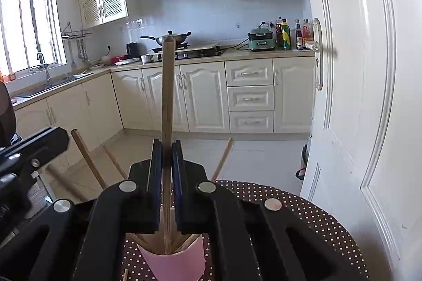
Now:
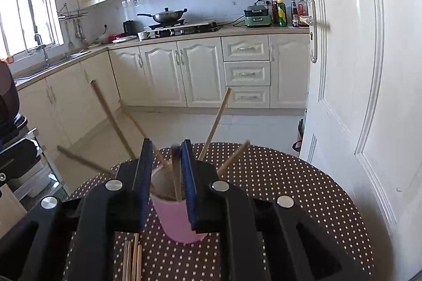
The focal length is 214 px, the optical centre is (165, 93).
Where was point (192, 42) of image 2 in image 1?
[195, 66]
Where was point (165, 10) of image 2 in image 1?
[169, 33]
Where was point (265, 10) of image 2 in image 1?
[269, 33]
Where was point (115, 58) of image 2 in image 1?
[118, 81]
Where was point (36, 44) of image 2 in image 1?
[39, 63]
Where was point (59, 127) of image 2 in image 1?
hidden
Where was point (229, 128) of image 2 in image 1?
[232, 155]
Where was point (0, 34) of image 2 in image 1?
[3, 50]
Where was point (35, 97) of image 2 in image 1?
[35, 117]
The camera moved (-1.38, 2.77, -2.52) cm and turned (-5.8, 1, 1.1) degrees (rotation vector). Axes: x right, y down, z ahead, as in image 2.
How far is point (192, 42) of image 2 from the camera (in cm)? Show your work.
Same point in image 1: (195, 66)
Lens distortion: small
With the camera's turn undone = (195, 66) rotated by (5.8, -1, -1.1) degrees = (191, 43)
Disparity in x = 191 - 192 = -1 px, too small to triangulate
Estimated depth ≈ 174.1 cm
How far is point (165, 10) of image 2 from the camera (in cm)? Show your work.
Same point in image 1: (169, 33)
Lens distortion: too large to triangulate
Estimated depth ≈ 209.4 cm
